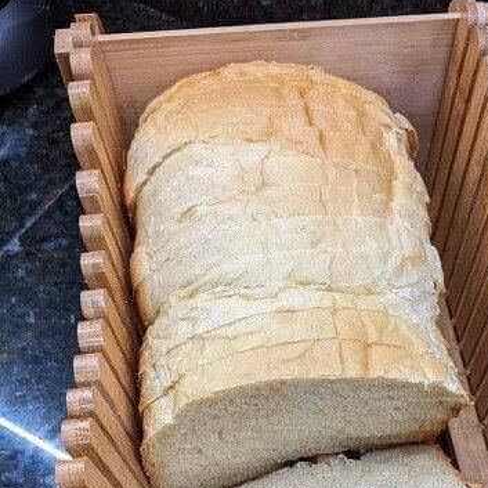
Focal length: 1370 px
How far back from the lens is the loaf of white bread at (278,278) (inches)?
20.9 in.

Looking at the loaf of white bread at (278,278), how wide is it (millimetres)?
123 mm.

